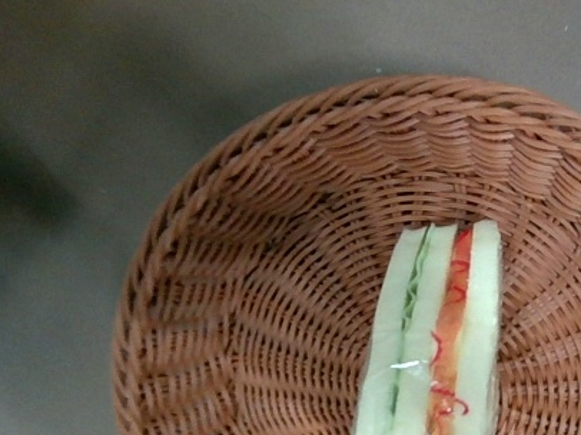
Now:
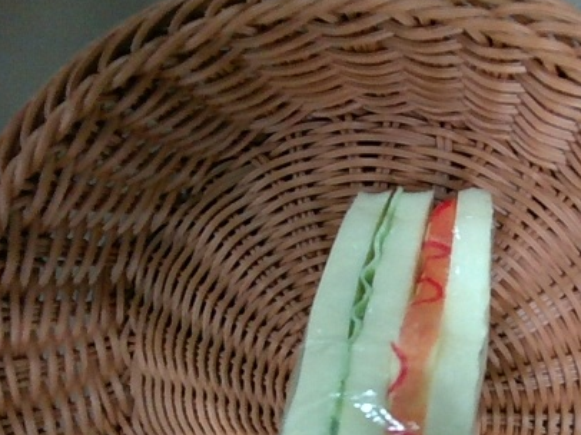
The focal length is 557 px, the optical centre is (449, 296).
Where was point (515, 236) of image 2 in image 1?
[519, 251]
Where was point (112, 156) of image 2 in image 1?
[224, 222]
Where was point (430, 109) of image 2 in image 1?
[448, 165]
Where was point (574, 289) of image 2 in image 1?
[567, 286]
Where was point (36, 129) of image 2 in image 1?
[179, 209]
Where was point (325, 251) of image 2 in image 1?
[380, 275]
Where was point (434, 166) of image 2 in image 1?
[454, 206]
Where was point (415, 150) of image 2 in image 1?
[440, 195]
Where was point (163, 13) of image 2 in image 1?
[265, 122]
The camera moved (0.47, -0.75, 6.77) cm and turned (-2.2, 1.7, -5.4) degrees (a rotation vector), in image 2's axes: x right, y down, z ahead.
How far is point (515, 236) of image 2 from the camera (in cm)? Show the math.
Same point in image 1: (519, 251)
Lens distortion: small
Corrected for the turn = (519, 251) rotated by (2.2, -1.7, 5.4) degrees = (507, 236)
Parallax in x = 507 - 515 = -8 px, too small to triangulate
Depth ~ 19.9 cm
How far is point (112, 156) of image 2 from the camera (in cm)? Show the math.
Same point in image 1: (224, 222)
Lens distortion: small
Corrected for the turn = (224, 222) rotated by (2.2, -1.7, 5.4) degrees = (212, 177)
Parallax in x = 212 - 112 = 100 px
Pixels from centre = 212 - 449 = -237 px
Depth = (focal length * move right - pixels from centre * move ahead) / parallax = (557 * 0.47 - (-237) * 6.77) / 100 = (261.79 - (-1604.49)) / 100 = 1866.28 / 100 = 18.7 cm
